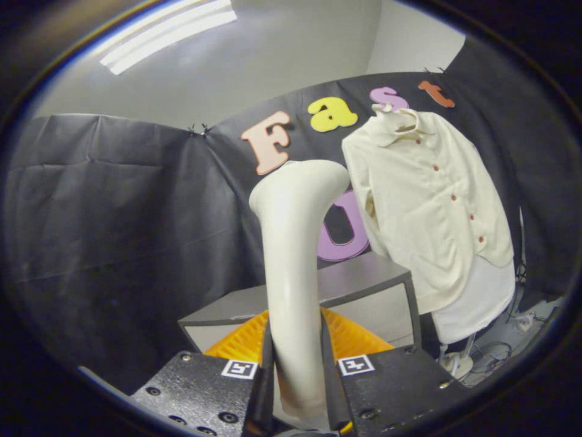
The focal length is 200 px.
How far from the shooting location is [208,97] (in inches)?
54.01

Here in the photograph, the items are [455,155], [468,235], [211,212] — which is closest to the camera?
[468,235]

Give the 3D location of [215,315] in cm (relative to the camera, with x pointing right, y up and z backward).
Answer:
(-17.2, -24.5, -37.2)

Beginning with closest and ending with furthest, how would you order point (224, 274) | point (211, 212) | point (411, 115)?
1. point (411, 115)
2. point (224, 274)
3. point (211, 212)

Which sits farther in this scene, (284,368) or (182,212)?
(182,212)

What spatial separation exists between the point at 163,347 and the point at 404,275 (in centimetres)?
67.7

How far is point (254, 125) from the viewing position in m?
0.927

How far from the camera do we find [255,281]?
30.40 inches

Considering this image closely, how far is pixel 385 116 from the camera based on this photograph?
19.34 inches

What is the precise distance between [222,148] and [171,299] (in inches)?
33.49

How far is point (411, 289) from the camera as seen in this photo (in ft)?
0.894

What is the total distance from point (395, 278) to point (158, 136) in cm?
102.9

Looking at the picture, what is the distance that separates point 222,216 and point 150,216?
0.301 metres

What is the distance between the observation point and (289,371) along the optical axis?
0.273 feet

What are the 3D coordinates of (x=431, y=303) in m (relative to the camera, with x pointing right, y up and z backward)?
(0.340, -0.232, -0.348)

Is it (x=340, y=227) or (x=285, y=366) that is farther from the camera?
(x=340, y=227)

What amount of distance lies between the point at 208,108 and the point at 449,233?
1.878 m

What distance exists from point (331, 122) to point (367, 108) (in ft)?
0.742

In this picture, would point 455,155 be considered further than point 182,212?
No

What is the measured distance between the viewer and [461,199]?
1.241 feet

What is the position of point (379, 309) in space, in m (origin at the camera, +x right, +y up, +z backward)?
(0.149, -0.175, -0.279)

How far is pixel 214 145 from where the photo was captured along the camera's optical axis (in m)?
0.968

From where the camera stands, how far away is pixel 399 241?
40.7 centimetres
